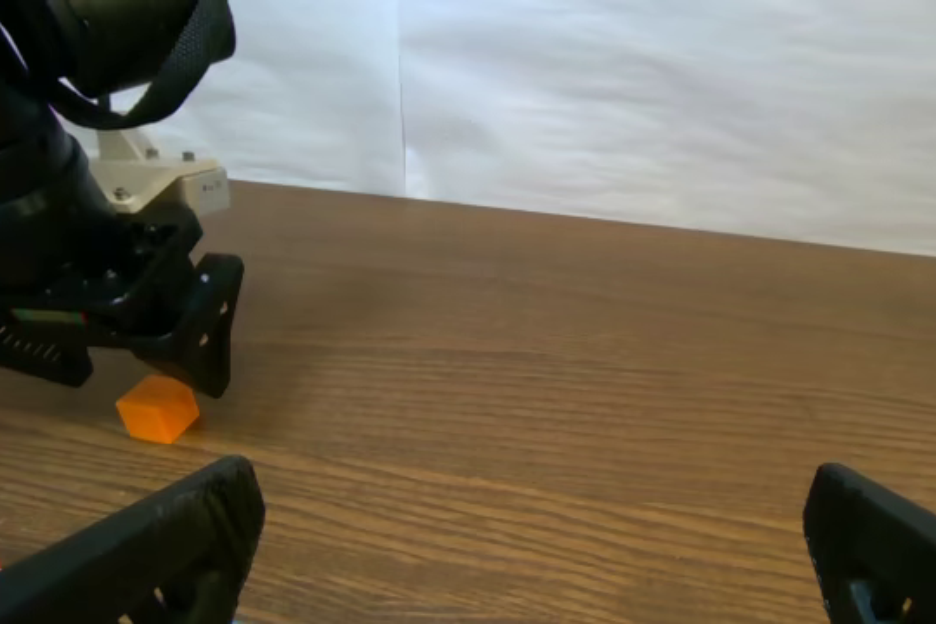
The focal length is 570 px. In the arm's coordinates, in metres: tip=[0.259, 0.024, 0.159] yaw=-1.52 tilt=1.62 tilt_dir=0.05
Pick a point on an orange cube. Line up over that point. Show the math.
Orange cube: pixel (156, 411)
Going straight down, the gripper lands: below the picture
Gap right in the picture ≈ -0.209 m
Gap up in the picture ≈ 0.154 m
Picture right, in the arm's axes = (cos(yaw), sin(yaw)) = (cos(-1.52), sin(-1.52)) = (0.051, -0.999)
Picture up, in the arm's axes = (-sin(yaw), cos(yaw)) = (0.999, 0.051)
Move = gap right × picture right + gap up × picture up = -0.209 × (0.051, -0.999) + 0.154 × (0.999, 0.051) = (0.143, 0.217) m
New position = tip + move = (0.259, 0.024) + (0.143, 0.217) = (0.402, 0.241) m
Length of the move = √(0.143² + 0.217²) = 0.260 m
Already lined up (within 0.02 m)? 0.260 ≥ 0.02, so no
